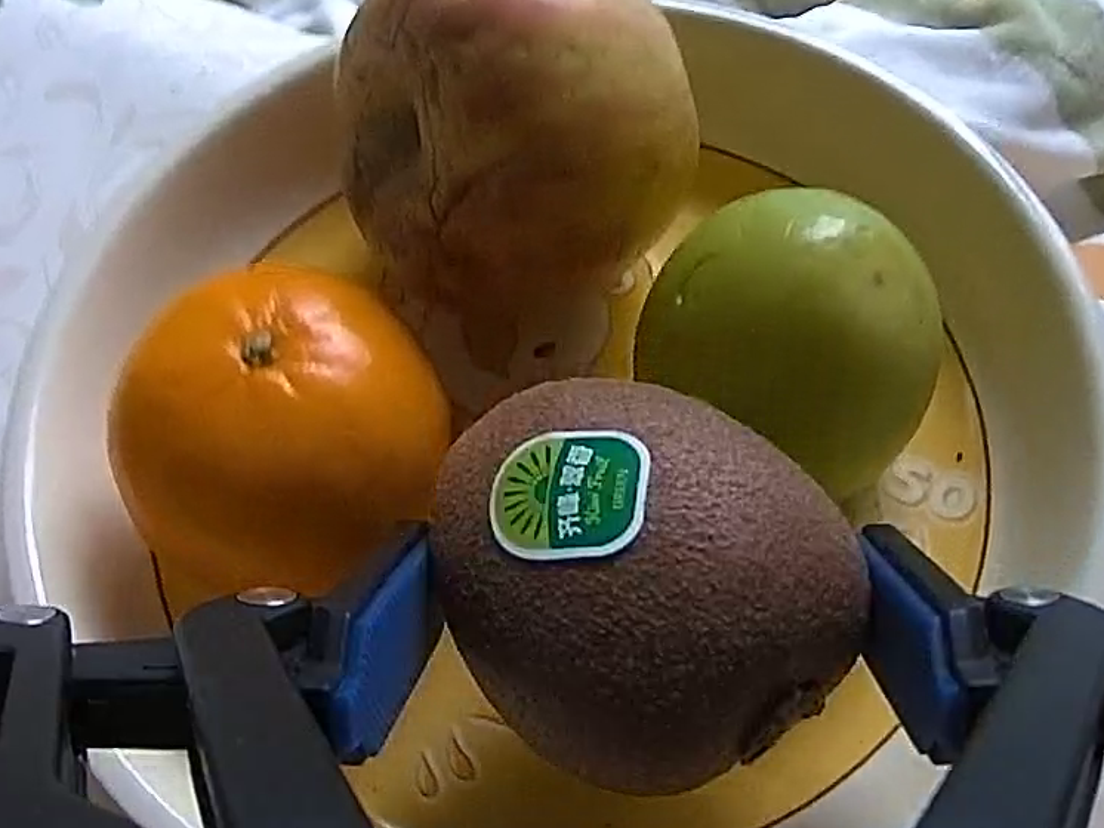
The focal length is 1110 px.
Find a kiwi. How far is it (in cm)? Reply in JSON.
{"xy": [651, 579], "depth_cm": 11.3}
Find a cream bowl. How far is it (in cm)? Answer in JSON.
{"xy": [1051, 322], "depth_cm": 19.0}
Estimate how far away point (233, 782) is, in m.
0.07
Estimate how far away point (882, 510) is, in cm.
19.2
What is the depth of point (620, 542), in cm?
11.4
